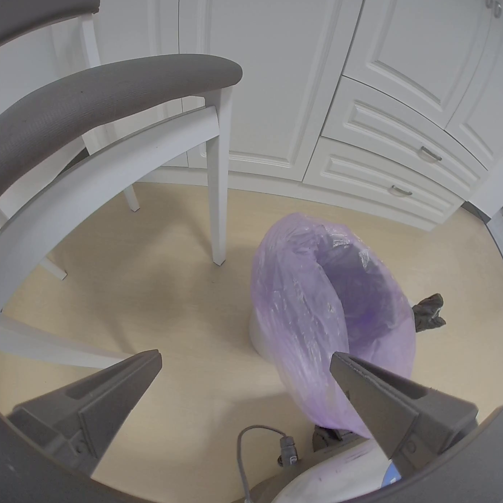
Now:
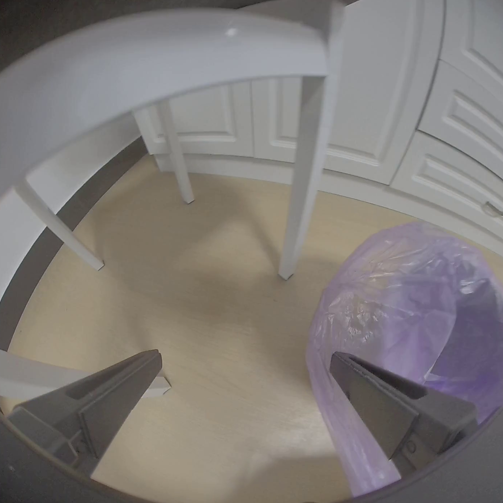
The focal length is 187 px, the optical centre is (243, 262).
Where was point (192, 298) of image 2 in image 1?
[149, 289]
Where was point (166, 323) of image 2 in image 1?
[130, 313]
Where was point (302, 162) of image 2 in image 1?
[212, 186]
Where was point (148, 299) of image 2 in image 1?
[112, 297]
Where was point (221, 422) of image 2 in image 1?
[187, 380]
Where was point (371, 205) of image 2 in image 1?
[290, 198]
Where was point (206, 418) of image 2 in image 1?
[175, 380]
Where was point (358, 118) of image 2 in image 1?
[271, 131]
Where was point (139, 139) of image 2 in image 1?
[83, 150]
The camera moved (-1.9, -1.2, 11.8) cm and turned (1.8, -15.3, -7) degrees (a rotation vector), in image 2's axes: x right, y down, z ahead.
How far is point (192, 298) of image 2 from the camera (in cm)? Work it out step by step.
Match in image 1: (149, 289)
Lens distortion: too large to triangulate
Estimated depth ≈ 38.4 cm
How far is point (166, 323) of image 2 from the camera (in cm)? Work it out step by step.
Match in image 1: (130, 313)
Lens distortion: too large to triangulate
Estimated depth ≈ 35.7 cm
